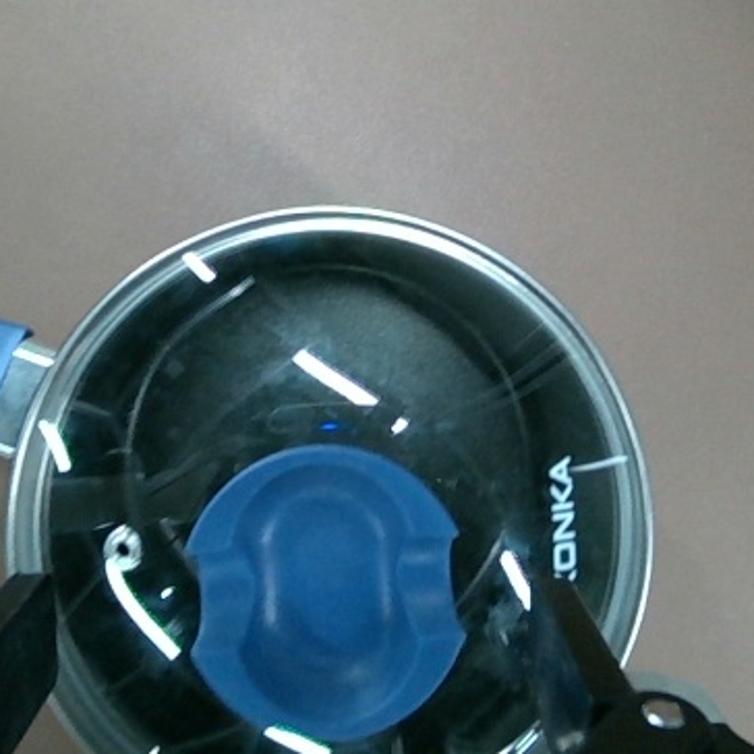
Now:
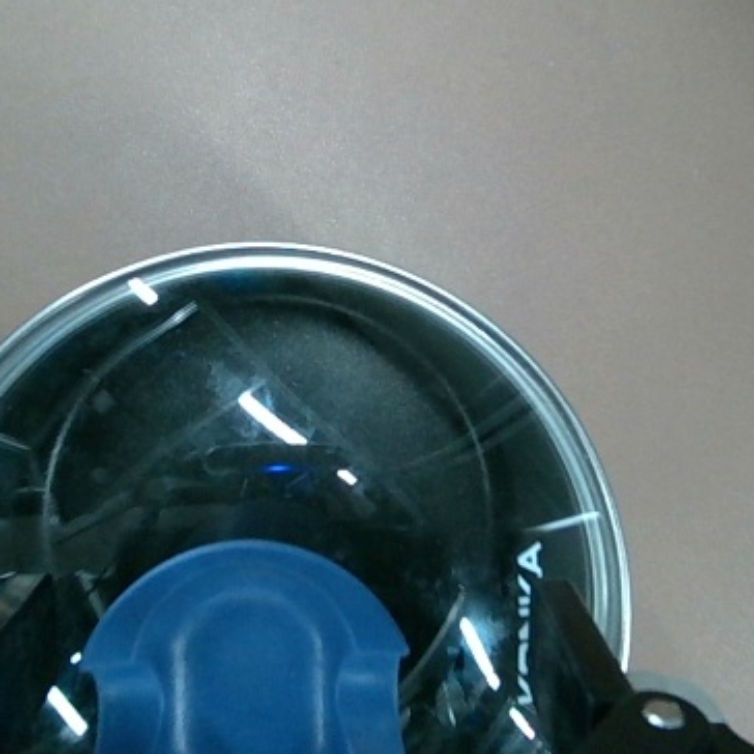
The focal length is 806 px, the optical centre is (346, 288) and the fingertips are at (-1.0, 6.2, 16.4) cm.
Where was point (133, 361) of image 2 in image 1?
[199, 331]
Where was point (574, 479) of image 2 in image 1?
[604, 420]
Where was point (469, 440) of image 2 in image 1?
[505, 388]
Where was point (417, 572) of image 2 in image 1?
[463, 503]
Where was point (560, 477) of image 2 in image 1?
[591, 418]
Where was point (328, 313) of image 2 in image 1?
[371, 279]
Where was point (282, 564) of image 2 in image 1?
[349, 464]
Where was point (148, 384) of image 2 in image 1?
[214, 349]
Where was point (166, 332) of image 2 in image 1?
[226, 304]
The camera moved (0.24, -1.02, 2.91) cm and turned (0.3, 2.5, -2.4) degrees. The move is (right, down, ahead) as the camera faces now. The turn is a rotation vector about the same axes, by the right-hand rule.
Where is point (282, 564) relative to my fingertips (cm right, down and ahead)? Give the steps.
In image 1: (349, 464)
Lens distortion: small
With the camera's turn undone = (349, 464) rotated by (-0.3, -2.5, 2.4) degrees = (306, 468)
Shift in y = 468 - 564 = -96 px
Pixels from centre = 468 - 288 = 180 px
Depth = (focal length * move down - pixels from centre * move ahead) / shift = (806 * (-1.02) - 180 * 2.91) / (-96) = (-822.12 - 523.8) / (-96) = -1345.92 / (-96) = 14.0 cm
Right of the camera = (x - centre x) * depth / focal length = (282 - 346) * 14.0 / 806 = -1.1 cm
Down from the camera = (y - centre y) * depth / focal length = (564 - 288) * 14.0 / 806 = 4.8 cm
From the fingertips = (right, down, depth) - fingertips = (-1.1, 4.8, 14.0) - (-1.0, 6.2, 16.4) = (-0.1, -1.4, -2.4) cm
Would the fingertips close on that exact spot? maybe
